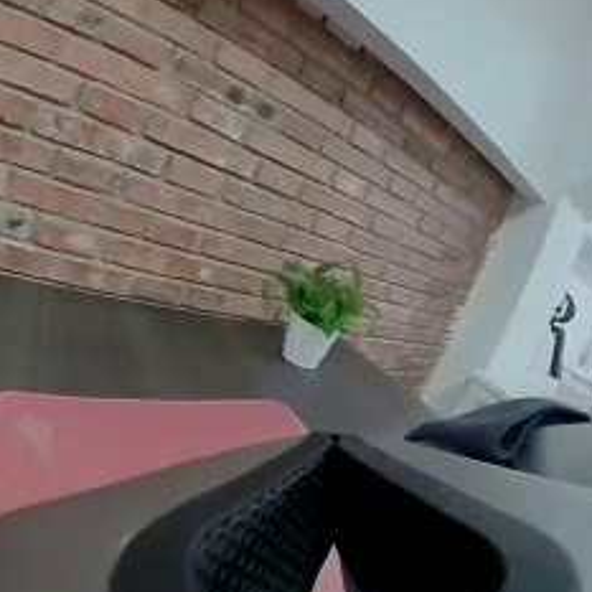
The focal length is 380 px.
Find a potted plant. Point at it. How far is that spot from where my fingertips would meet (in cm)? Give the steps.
Where the fingertips would meet: pixel (352, 426), depth ~ 11.0 cm
Potted plant: pixel (326, 303), depth ~ 75.5 cm
Forward = object depth - fingertip depth = 75.5 - 11.0 = 64.5 cm
Right of the fingertips ~ -0.7 cm
Down from the fingertips ~ 5.2 cm
Straight-line distance = sqrt(forward**2 + right**2 + down**2) = sqrt(64.5**2 + (-0.7)**2 + 5.2**2) = 64.7 cm
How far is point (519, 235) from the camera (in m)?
1.366
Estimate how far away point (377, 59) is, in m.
0.859
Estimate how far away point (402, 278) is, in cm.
116.6
